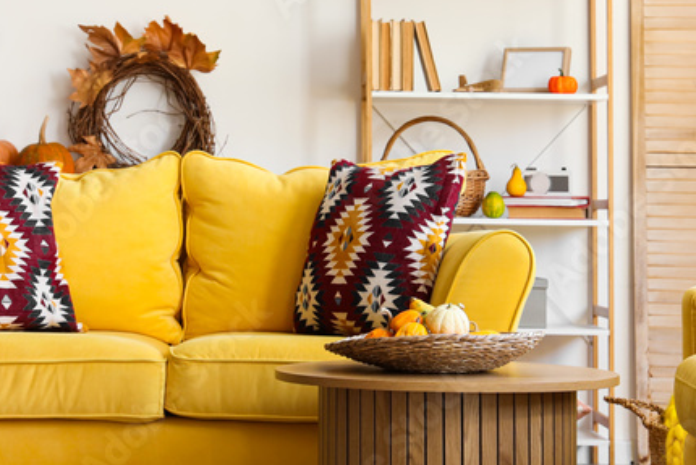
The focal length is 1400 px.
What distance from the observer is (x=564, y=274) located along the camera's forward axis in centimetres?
492

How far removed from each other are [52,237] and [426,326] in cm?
128

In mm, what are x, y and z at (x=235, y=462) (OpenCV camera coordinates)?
(-270, 549, 3352)

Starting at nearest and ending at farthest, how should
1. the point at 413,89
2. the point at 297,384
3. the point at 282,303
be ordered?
the point at 297,384
the point at 282,303
the point at 413,89

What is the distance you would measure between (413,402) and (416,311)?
32 cm

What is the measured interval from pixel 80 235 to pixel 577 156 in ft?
6.16

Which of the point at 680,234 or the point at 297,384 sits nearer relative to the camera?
the point at 297,384

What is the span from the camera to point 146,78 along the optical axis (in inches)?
185

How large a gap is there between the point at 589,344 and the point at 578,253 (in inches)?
12.4

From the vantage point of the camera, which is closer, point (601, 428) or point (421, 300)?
point (421, 300)

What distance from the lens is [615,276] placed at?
4906 mm

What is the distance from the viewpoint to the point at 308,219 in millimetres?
3958

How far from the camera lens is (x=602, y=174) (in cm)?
490

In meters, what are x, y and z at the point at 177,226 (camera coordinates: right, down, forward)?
(-0.49, -0.02, 3.99)

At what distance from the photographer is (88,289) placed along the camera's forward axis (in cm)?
387

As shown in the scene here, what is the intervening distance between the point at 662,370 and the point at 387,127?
1.26 metres

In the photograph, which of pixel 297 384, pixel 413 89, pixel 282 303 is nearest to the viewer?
pixel 297 384

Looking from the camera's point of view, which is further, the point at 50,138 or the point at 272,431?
the point at 50,138

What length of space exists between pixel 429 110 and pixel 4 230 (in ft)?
5.81

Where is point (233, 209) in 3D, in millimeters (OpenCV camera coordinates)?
(-325, -64, 3960)

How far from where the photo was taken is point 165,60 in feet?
15.3

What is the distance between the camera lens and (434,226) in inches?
144

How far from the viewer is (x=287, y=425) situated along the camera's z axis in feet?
11.0
